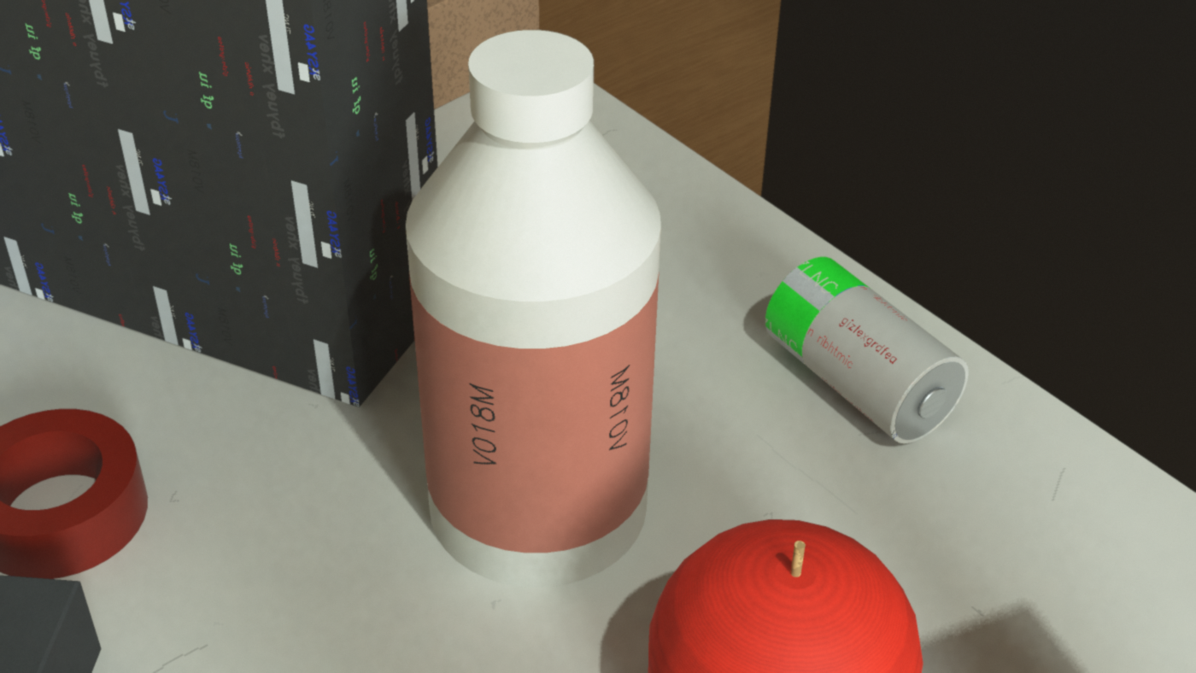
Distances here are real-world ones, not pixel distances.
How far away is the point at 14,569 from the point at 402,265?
149 millimetres

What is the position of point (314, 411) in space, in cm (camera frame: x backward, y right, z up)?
(-50.8, -9.1, -2.4)

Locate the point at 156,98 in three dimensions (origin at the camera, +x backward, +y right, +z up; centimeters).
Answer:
(-45.9, -12.9, 6.9)

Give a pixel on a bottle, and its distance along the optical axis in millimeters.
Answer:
[535,324], 388 millimeters

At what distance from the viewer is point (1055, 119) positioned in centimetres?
76.3

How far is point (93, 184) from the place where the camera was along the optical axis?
49.6 centimetres

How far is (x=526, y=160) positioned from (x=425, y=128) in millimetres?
124

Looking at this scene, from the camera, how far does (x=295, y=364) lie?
1.670ft

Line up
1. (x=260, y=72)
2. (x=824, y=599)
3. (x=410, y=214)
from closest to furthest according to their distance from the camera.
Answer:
(x=824, y=599) < (x=410, y=214) < (x=260, y=72)

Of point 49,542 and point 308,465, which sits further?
point 308,465

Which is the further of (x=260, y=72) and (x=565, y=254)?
(x=260, y=72)

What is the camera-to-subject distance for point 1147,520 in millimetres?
477

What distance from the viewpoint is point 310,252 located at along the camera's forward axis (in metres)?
0.47

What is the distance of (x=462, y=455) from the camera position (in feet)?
1.40

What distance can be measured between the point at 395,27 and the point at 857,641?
220 mm

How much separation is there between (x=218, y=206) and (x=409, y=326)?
0.08 metres

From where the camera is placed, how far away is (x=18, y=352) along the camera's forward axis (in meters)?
0.53

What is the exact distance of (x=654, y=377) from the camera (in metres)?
0.52
